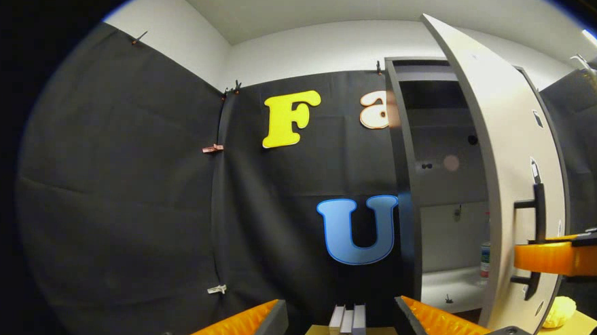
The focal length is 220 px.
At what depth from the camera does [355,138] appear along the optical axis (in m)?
0.879

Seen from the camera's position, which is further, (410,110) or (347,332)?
(410,110)

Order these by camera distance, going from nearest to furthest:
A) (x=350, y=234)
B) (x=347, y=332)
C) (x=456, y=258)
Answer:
(x=347, y=332), (x=456, y=258), (x=350, y=234)

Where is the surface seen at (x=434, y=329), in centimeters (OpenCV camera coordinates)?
(6.9, 9.7, 6.6)

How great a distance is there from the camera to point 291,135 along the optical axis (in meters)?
0.957

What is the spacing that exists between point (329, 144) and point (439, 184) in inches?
18.82

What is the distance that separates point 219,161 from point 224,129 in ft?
0.614

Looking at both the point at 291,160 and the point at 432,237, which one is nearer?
the point at 432,237

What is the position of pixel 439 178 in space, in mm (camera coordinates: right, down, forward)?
(429, 24, 568)

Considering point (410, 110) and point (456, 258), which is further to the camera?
point (410, 110)

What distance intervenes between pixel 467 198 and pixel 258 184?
0.817 m

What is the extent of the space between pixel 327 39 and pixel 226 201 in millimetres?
1206

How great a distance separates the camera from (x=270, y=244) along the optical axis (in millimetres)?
860

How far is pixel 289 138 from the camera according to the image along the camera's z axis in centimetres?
95.5

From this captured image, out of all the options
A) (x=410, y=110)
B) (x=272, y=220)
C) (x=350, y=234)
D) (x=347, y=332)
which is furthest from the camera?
(x=272, y=220)

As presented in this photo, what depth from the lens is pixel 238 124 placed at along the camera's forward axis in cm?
105.9

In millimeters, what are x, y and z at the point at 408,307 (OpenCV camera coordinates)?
(70, 104, 101)

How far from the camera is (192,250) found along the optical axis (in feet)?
2.500

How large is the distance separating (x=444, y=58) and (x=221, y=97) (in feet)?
3.579

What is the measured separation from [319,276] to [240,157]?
685 mm

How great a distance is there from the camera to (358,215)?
30.75 inches

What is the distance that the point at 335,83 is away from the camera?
997 millimetres

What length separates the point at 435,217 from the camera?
0.542 meters
